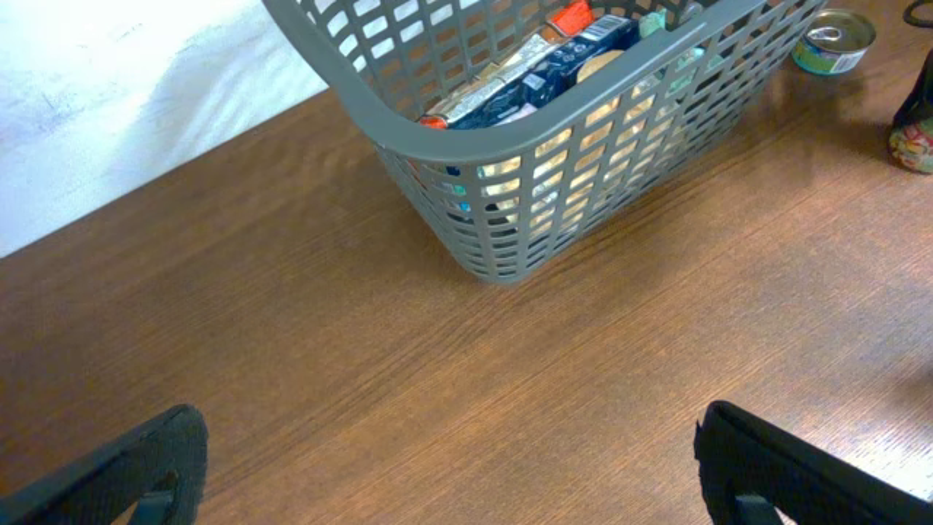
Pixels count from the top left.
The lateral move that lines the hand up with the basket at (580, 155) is 3 in to the right.
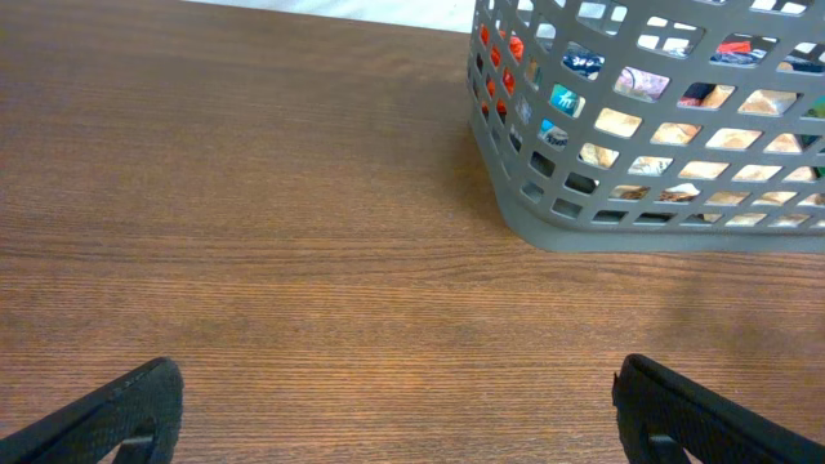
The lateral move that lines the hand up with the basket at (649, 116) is 5 in to the right.
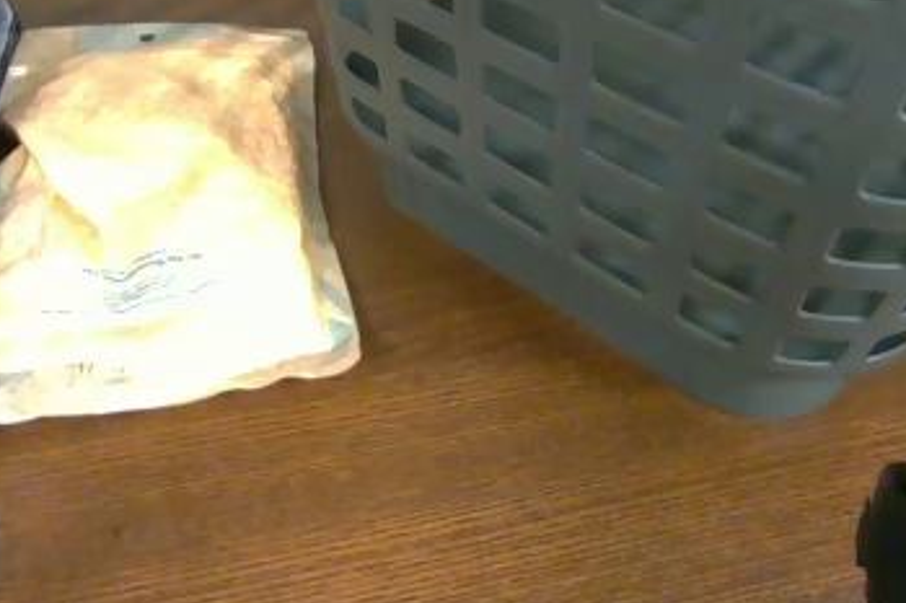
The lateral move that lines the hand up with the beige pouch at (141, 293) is 4 in to the left.
